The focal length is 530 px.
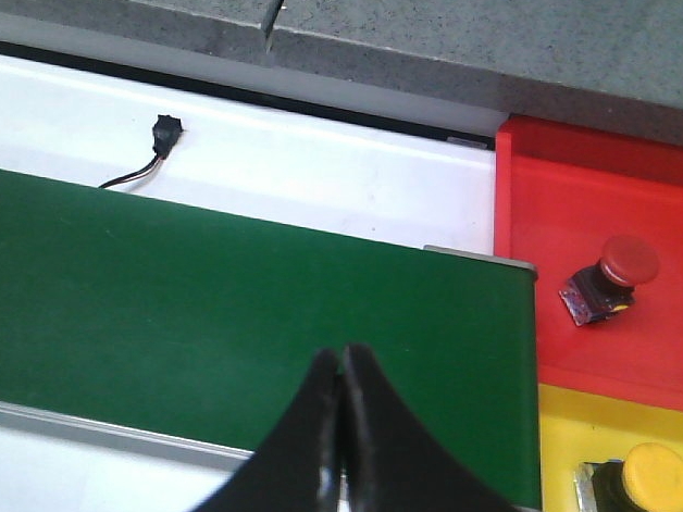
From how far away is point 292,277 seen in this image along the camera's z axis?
344 mm

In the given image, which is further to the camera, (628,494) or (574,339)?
(574,339)

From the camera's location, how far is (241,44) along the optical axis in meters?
0.450

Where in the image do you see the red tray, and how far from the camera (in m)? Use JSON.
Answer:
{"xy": [603, 201], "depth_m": 0.494}

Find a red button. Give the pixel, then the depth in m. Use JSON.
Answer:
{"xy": [611, 275], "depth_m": 0.370}

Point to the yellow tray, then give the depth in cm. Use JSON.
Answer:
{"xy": [580, 429], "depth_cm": 38.1}

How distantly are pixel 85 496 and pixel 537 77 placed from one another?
17.35 inches

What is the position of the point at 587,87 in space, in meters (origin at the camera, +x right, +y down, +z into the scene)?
(0.198, -0.136, 0.433)

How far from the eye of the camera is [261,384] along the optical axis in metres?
0.308

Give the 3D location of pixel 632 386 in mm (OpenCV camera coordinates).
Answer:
(196, 88, 369)

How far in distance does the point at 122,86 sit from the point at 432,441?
1.733 ft

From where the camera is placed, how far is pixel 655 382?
40.4 centimetres

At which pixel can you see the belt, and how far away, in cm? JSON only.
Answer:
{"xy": [210, 300], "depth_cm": 33.1}

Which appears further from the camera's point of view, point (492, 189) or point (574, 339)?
point (492, 189)

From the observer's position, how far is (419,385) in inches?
12.47

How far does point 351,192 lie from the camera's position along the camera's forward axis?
473 mm

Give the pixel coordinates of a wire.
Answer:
(161,136)

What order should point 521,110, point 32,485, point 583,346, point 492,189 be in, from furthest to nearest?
point 492,189, point 521,110, point 583,346, point 32,485

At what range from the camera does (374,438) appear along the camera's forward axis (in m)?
0.078

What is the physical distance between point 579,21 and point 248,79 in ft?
0.999

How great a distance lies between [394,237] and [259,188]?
12.5cm

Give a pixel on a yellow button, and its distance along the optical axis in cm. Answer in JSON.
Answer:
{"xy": [645, 472], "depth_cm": 29.6}

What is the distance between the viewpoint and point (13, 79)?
1.665 feet
